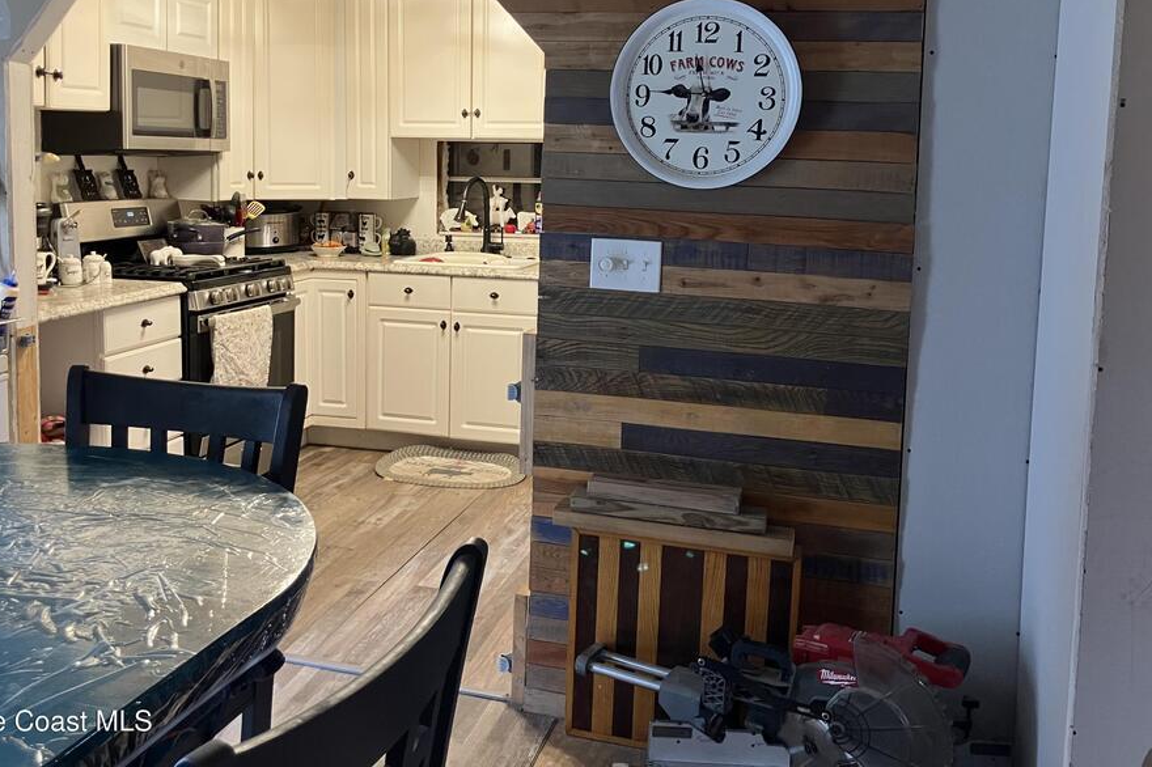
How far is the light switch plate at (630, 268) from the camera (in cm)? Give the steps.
Edges: (589, 265), (661, 265)
True size ≈ 17.1 cm
Size in the image = 661 - 589 = 72 px
Focal length ≈ 1090 px
Distance from the camera = focal length × true size / size in the image = 1090 × 17.1 / 72 = 258.9 cm
